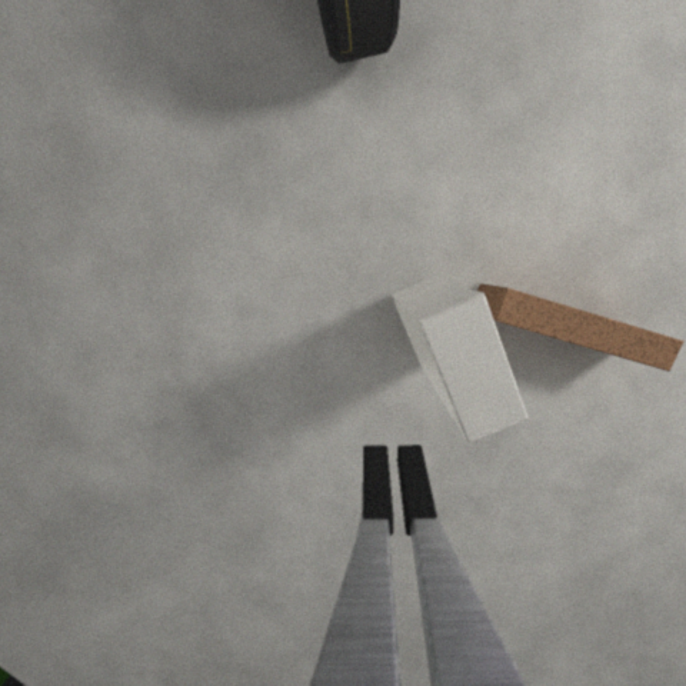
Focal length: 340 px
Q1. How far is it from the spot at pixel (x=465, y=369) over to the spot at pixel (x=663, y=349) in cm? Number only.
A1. 15.8

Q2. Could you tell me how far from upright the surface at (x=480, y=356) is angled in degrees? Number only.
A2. 90

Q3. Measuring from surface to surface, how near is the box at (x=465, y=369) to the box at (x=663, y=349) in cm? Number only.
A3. 2.1

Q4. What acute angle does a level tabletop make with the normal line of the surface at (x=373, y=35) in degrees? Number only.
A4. 8

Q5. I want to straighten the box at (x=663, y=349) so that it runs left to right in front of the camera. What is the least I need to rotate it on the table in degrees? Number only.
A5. 15

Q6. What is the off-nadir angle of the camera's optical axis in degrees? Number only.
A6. 13

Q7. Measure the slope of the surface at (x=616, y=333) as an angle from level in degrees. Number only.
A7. 0

